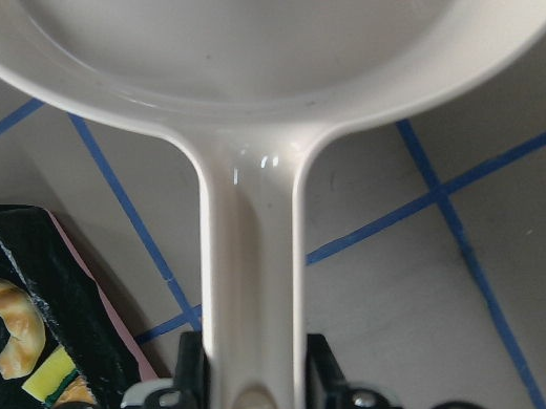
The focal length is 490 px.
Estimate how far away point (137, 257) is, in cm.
44.1
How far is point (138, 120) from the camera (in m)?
0.157
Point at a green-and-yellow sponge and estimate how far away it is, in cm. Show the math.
Location: (50, 377)
Edges: (41, 366), (65, 388)
Size in the image = √((65 − 41)² + (388 − 366)²) = 33 px
True size ≈ 3.0 cm
Distance from the camera = focal length × true size ÷ size in the image = 490 × 3.0 ÷ 33 = 44.5 cm
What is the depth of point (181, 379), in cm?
13.0
